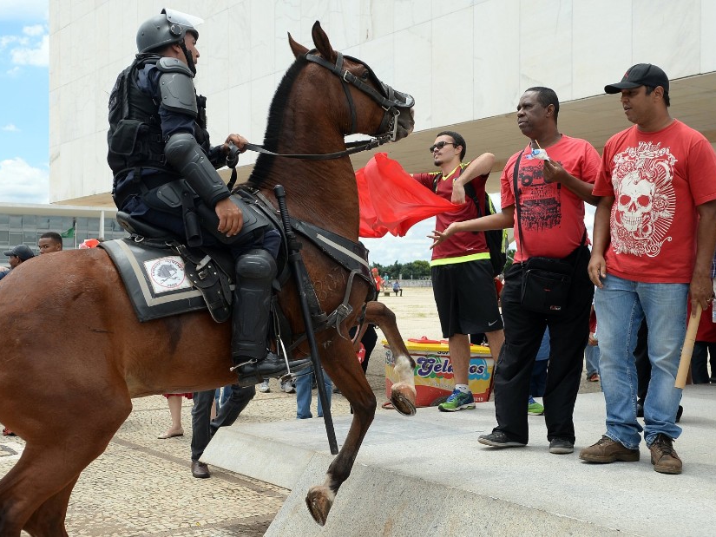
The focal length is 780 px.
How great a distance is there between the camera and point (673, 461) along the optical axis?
451 centimetres

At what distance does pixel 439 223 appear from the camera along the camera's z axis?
723 centimetres

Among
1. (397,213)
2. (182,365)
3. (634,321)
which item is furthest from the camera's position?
(397,213)

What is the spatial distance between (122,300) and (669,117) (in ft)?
10.7

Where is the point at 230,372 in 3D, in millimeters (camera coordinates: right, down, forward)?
(-660, 539, 3997)

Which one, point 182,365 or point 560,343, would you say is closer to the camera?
point 182,365

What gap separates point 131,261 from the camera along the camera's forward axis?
3712mm

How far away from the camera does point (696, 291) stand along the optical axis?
14.4 feet

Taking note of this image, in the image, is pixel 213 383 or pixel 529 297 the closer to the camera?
pixel 213 383

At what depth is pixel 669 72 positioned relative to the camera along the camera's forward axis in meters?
9.40

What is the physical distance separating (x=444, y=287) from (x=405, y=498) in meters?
3.14

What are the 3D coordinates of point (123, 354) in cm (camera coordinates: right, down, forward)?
(-111, 41, 363)

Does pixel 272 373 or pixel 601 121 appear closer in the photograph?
pixel 272 373

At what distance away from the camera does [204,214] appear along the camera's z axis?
3.83 meters

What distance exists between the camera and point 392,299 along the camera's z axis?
5647 centimetres

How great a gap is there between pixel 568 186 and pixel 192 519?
3292mm

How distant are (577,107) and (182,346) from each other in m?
8.51

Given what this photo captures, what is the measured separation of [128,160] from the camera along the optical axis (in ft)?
12.9

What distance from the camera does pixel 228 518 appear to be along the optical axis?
17.2ft

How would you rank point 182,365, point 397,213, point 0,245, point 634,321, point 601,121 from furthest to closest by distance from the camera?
point 0,245, point 601,121, point 397,213, point 634,321, point 182,365

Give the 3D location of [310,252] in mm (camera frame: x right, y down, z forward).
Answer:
(-260, -90, 4234)

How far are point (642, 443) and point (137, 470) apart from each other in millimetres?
4037

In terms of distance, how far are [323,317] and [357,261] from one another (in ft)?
1.33
